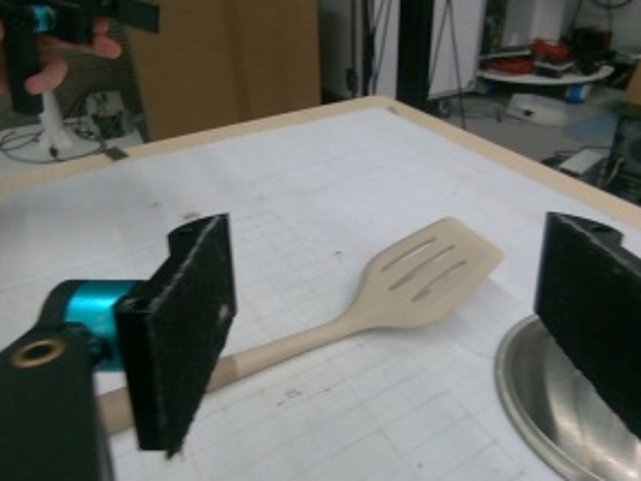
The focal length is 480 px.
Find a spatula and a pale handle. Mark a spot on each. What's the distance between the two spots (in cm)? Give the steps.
Spatula: at (427, 270), depth ~ 33.0 cm
Pale handle: at (250, 361), depth ~ 30.3 cm
Difference in the image plane ~ 13.1 cm
Depth difference = 33.0 - 30.3 = 2.7 cm
Total distance = sqrt(difference in the image plane**2 + depth difference**2) = sqrt(13.1**2 + 2.7**2) = 13.4 cm
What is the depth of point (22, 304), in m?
0.365
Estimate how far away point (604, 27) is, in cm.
290.2
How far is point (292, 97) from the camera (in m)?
2.072
